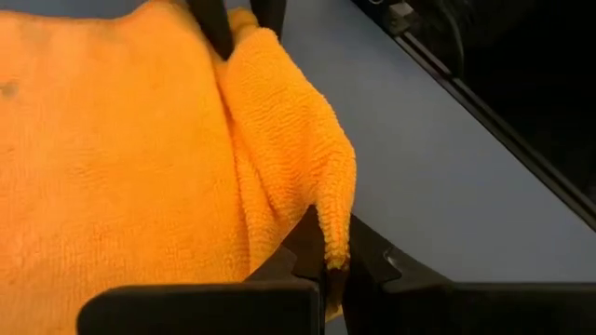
Input: how to center the jaws on the cloth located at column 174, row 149? left or right, up or down, how much
Report lengths in centimetres. Number only. Positive means left and down.
Output: 6.3, -2.1
Input: how far away is the cloth from the camera in this shot
Report lengths in centimetres. Number only.
Output: 12.6
